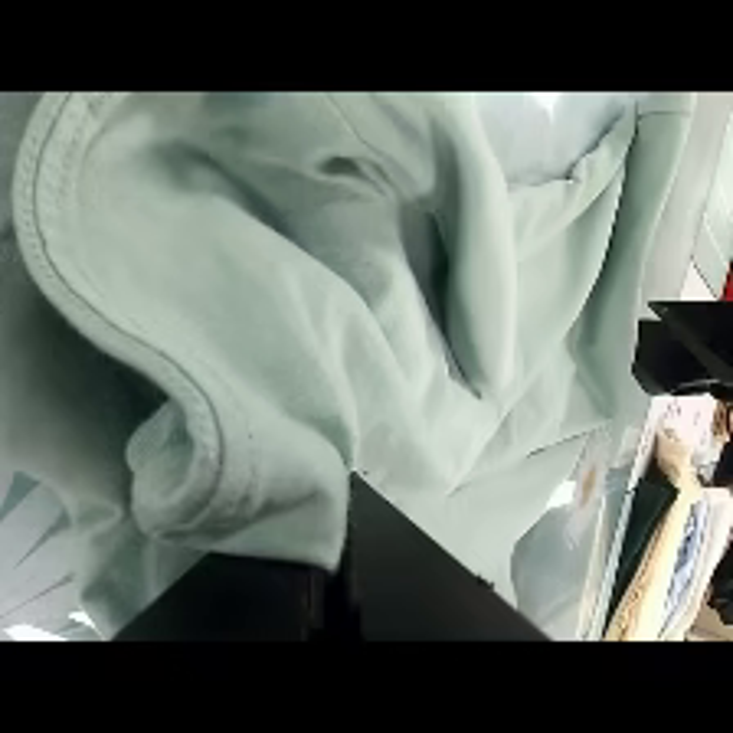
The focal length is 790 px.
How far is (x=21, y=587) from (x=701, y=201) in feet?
2.45

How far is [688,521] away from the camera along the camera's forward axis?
103.6cm

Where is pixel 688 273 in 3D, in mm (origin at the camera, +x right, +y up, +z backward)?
(355, 109, -805)

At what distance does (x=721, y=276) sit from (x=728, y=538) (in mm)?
578

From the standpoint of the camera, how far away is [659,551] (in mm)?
952

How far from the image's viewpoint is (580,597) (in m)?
0.79

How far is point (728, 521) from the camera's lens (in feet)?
4.24

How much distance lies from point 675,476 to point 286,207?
0.83 m

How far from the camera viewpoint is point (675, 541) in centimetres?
100.1

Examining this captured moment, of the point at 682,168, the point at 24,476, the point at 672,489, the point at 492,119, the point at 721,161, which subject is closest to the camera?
the point at 24,476

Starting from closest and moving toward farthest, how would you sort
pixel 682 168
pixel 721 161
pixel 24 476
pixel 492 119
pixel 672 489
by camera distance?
pixel 24 476 → pixel 492 119 → pixel 682 168 → pixel 721 161 → pixel 672 489

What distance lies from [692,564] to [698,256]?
0.53m

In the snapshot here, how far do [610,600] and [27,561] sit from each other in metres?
0.83

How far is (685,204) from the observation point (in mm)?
723

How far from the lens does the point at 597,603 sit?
0.86 meters

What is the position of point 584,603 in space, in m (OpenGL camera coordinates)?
(0.251, -0.233, -0.815)

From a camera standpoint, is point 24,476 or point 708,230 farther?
point 708,230

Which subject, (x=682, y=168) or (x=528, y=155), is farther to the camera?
(x=682, y=168)

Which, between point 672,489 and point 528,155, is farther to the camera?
point 672,489

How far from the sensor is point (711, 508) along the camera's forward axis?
1.14 meters

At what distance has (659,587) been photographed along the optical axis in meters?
1.01

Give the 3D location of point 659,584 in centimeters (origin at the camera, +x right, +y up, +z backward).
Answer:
(40.4, -26.1, -100.1)

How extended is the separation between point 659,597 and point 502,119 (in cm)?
83.7
